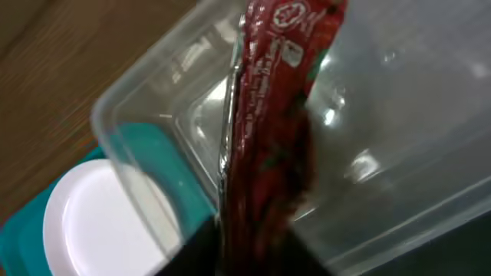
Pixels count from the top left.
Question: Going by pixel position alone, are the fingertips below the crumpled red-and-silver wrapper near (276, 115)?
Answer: yes

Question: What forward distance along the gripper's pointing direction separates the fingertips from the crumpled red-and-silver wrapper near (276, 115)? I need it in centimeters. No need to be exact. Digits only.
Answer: 1

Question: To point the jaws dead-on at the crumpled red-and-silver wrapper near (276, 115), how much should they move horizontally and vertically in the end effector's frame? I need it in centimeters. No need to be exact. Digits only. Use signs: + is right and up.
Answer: 1, 4

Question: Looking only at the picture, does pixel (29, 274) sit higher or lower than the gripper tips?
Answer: lower

